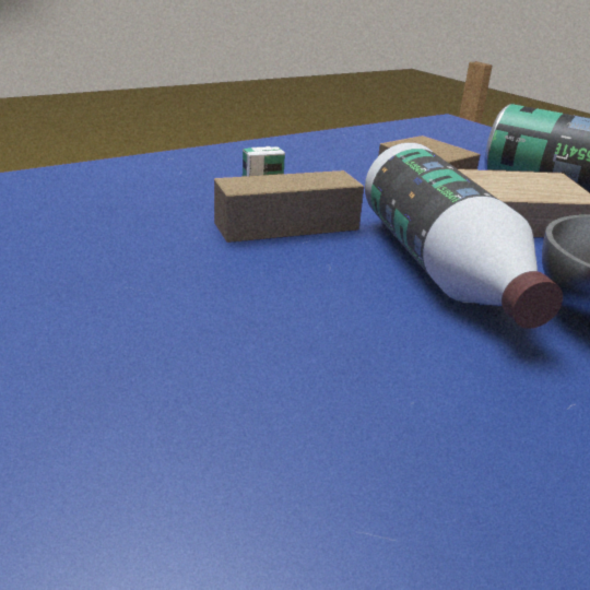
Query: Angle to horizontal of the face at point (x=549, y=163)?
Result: about 88 degrees
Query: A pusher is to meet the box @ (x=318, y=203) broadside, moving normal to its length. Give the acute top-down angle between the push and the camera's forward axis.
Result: about 20 degrees
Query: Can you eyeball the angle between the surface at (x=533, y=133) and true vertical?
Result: about 35 degrees
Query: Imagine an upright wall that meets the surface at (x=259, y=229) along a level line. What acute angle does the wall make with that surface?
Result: about 0 degrees
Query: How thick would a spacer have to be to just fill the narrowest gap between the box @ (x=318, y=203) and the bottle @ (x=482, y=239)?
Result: about 7 millimeters
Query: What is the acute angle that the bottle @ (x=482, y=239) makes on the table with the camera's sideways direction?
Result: about 77 degrees
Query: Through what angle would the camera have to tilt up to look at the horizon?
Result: about 29 degrees
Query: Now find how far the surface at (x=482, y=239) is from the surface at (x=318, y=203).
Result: about 151 millimeters
